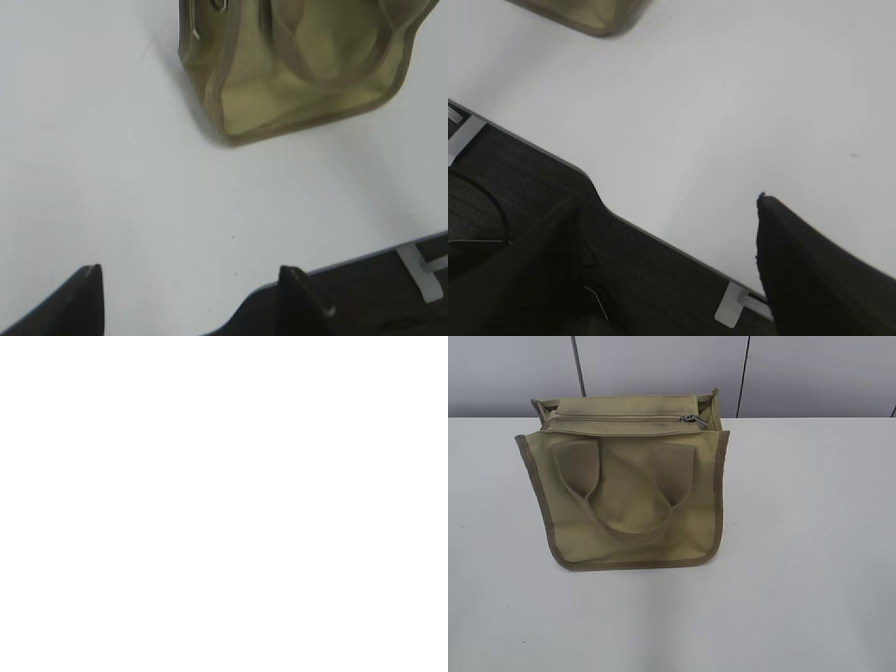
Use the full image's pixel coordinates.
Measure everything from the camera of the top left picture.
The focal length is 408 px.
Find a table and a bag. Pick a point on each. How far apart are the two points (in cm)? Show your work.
Table: pixel (194, 292), depth ≈ 36.9 cm
Bag: pixel (306, 75), depth ≈ 39.9 cm
Offset in the image plane ≈ 23.0 cm
Depth offset = 39.9 − 36.9 = 3.0 cm
Distance = √(offset in the image plane² + depth offset²) = √(23.0² + 3.0²) = 23.2 cm
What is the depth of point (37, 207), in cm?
40.2
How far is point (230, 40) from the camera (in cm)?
34.9
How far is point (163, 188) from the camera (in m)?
0.421
